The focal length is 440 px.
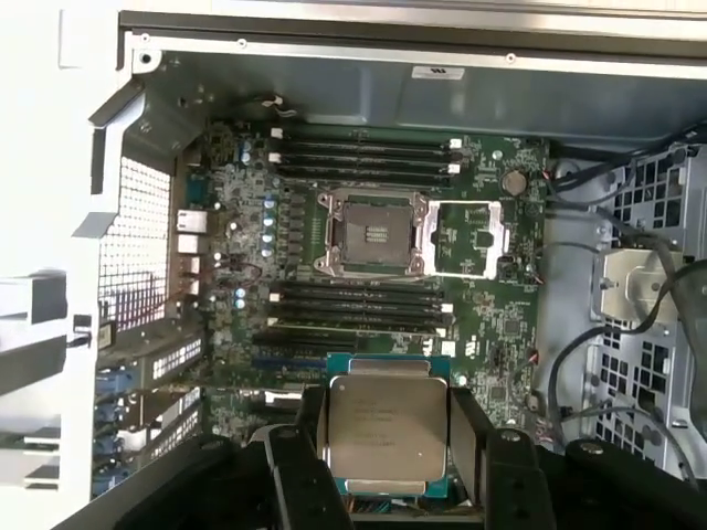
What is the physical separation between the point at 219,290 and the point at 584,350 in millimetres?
329

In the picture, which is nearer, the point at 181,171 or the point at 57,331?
the point at 181,171

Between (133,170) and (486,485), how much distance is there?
10.90 inches

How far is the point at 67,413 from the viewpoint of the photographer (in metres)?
0.23

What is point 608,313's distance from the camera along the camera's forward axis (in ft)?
0.96

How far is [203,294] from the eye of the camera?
373mm

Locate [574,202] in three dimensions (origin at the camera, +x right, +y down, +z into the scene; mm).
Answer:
(197, -61, 388)

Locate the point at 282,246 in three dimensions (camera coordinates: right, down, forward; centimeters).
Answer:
(-6.2, -2.0, 37.4)

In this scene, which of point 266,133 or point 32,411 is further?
point 32,411

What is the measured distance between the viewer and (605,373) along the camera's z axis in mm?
376

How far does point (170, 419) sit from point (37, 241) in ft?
0.74

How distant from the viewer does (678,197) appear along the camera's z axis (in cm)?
30.2

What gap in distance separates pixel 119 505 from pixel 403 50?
22.2 cm

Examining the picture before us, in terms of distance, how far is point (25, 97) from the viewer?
0.40 metres

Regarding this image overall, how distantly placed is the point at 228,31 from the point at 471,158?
0.22 m

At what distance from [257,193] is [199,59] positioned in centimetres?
14.4

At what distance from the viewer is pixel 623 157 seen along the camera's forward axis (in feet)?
1.24

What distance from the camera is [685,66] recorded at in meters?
0.22

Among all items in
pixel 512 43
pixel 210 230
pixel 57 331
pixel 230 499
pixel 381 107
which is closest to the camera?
pixel 230 499

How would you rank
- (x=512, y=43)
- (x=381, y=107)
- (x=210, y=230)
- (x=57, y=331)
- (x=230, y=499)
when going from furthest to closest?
(x=57, y=331) → (x=210, y=230) → (x=381, y=107) → (x=512, y=43) → (x=230, y=499)

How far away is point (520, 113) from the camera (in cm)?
31.9

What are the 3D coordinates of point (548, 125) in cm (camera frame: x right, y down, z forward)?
(15.3, -11.5, 34.3)
